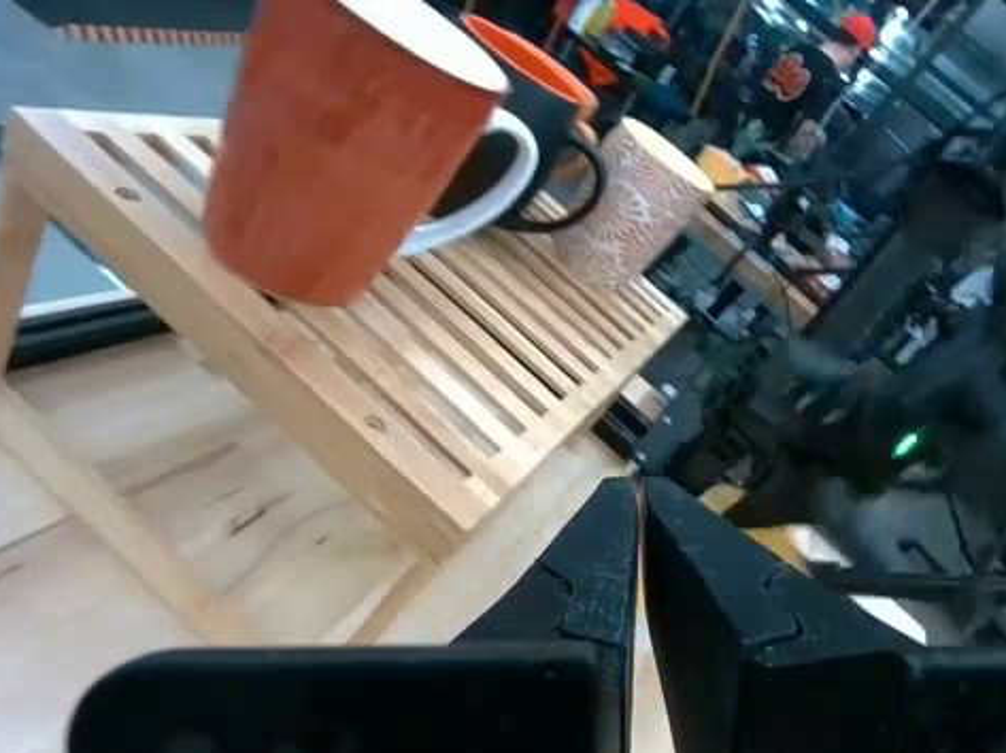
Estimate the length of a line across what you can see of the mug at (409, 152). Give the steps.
Real size ≈ 13.8 cm
Endpoints: (220, 152), (537, 152)
Apparent size = 537 − 220 = 317 px
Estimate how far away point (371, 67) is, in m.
0.234
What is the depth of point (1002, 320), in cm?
37.8
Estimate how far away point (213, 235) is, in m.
0.285
